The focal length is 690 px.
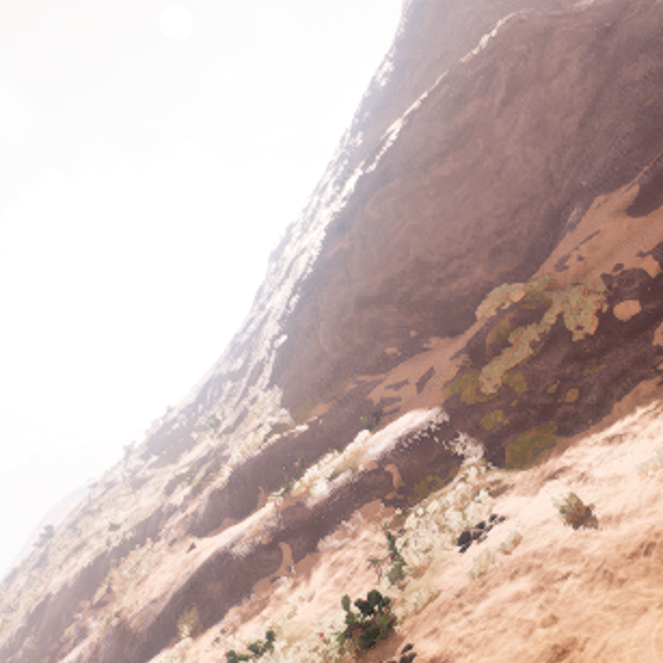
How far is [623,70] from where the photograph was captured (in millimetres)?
17098

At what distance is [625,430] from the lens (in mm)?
9196

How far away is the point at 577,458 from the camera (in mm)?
9573

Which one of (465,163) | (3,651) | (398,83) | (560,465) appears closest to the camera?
(560,465)

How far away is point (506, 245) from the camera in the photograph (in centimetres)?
1925

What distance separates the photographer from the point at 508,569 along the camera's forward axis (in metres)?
7.85

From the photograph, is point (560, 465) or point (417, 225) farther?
point (417, 225)

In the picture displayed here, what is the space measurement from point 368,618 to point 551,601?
3.82m

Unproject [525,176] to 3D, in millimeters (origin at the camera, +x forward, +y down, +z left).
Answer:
(19313, -4489, -5674)

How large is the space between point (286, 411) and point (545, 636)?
1531cm

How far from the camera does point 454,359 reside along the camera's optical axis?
1464 cm

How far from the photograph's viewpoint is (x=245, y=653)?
1184cm

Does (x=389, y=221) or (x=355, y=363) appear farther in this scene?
(x=389, y=221)

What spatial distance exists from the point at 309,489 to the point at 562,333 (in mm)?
6600

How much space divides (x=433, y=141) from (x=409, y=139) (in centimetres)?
139

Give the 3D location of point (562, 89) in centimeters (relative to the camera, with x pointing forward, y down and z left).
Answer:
(1900, -693, -667)

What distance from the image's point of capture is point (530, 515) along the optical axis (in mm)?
9020

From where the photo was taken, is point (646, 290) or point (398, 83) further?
point (398, 83)

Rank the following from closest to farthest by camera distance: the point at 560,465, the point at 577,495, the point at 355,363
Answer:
the point at 577,495 → the point at 560,465 → the point at 355,363

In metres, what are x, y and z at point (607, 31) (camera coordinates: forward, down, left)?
(18.40, -8.42, -7.78)

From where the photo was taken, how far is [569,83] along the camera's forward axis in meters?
18.9

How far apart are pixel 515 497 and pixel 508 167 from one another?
12.6 m

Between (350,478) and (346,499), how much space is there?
497mm
